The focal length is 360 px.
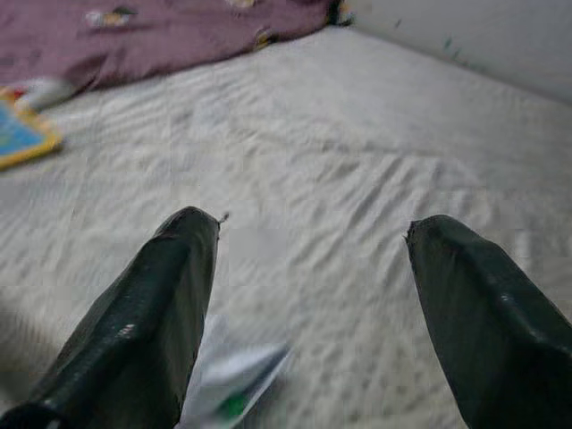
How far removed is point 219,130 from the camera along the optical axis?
55.8cm

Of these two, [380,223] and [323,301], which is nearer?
[323,301]

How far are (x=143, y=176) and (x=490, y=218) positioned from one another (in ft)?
1.550

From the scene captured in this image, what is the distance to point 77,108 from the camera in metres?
0.533

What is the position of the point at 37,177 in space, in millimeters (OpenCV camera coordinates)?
(-279, -40, 404)

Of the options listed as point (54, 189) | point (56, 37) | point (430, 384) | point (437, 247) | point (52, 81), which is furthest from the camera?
point (56, 37)

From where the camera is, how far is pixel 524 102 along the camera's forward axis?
0.990 meters

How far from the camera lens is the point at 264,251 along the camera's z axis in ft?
1.243

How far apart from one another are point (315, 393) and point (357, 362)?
47 millimetres

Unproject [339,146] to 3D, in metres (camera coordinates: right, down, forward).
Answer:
(0.086, -0.108, 0.589)

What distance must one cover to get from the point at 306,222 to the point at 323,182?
0.310 feet

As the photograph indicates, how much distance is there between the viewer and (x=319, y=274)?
1.211 feet

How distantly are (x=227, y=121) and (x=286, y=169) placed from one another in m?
0.148

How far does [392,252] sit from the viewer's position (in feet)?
1.371

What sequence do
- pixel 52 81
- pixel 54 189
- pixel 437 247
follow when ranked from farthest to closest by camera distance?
pixel 52 81
pixel 54 189
pixel 437 247

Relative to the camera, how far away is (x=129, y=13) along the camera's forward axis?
85.0 cm

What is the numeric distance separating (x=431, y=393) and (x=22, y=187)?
44.8 cm

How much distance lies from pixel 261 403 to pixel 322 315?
9.6 centimetres

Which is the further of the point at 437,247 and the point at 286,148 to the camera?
the point at 286,148

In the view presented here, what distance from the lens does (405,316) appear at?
0.349 metres

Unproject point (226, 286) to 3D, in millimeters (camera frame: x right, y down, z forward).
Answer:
(-55, 68, 336)

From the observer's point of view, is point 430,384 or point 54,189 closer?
point 430,384

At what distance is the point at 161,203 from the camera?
1.339ft
